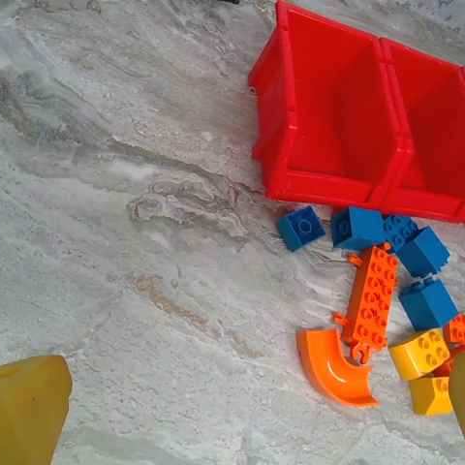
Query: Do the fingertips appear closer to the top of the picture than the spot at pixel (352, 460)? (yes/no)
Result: Yes
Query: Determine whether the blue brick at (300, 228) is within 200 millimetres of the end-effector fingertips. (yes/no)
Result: No
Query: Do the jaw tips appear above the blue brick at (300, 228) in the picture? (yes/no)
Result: No
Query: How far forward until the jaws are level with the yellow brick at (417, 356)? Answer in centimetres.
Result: 19.7
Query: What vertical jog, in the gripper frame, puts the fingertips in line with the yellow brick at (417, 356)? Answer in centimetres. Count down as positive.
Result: +18.0
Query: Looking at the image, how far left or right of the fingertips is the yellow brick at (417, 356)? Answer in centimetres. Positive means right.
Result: +14.7
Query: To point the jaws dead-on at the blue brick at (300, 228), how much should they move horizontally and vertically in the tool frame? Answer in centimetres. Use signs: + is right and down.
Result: [+4.0, +7.6]
